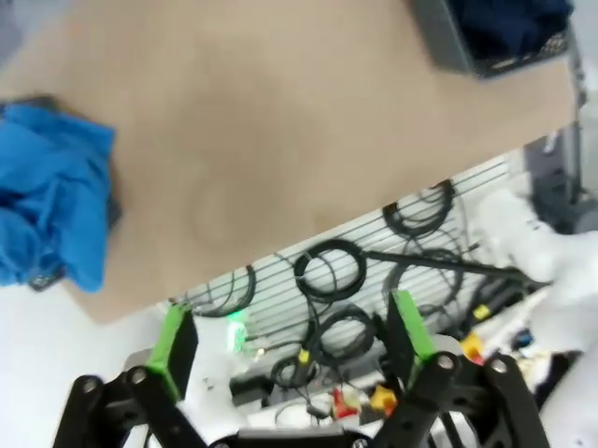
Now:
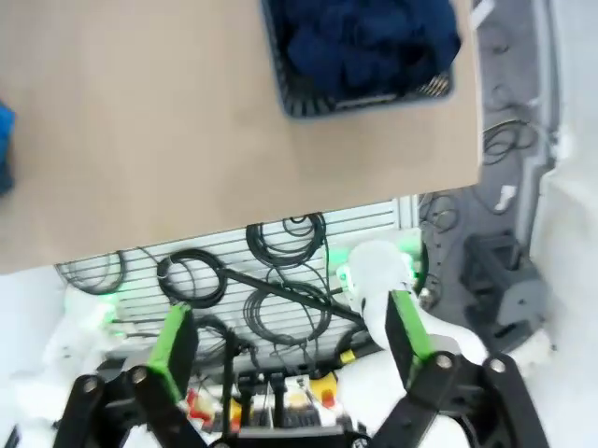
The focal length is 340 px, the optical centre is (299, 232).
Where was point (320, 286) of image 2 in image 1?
[453, 247]
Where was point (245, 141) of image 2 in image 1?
[404, 110]
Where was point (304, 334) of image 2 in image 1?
[442, 299]
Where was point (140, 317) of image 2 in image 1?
[272, 328]
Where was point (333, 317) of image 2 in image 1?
[465, 276]
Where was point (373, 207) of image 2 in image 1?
[489, 160]
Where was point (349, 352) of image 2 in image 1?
[482, 307]
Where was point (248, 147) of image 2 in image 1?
[407, 116]
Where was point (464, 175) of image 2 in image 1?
[568, 113]
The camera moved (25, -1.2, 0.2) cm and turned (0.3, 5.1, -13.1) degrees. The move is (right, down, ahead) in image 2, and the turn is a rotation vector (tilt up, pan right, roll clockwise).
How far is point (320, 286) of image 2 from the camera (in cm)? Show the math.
In image 1: (453, 247)
Lens distortion: too large to triangulate
Depth: about 84.6 cm
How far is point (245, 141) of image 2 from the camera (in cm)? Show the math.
In image 1: (404, 110)
Lens distortion: too large to triangulate
Depth: about 52.2 cm
